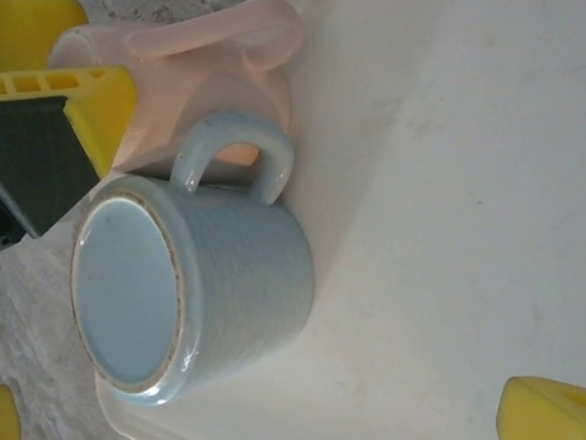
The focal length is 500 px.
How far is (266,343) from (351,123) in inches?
4.42

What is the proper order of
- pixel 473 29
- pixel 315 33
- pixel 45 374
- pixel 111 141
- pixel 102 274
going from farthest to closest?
pixel 45 374, pixel 315 33, pixel 102 274, pixel 473 29, pixel 111 141

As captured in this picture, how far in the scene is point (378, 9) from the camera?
0.228 meters

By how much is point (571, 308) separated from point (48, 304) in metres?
0.423

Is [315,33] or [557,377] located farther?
[315,33]

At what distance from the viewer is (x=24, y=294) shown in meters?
0.481

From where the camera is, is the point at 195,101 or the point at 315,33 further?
the point at 315,33

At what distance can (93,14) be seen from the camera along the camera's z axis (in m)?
0.388

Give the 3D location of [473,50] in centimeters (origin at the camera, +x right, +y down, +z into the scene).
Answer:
(7.2, -6.8, 20.3)

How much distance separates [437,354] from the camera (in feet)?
0.709

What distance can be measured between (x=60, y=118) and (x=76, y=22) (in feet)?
0.313

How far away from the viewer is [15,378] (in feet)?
1.643

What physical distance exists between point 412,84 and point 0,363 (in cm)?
53.0

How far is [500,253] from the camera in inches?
7.86

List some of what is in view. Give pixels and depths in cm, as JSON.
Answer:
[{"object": "blue mug", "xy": [225, 281], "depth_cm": 20.3}, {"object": "pink mug", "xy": [214, 52], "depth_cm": 22.3}]

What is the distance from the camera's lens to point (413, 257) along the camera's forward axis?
0.222 m

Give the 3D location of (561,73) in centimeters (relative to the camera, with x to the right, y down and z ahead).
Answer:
(9.6, -5.3, 18.5)

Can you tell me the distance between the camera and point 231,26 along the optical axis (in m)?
0.216
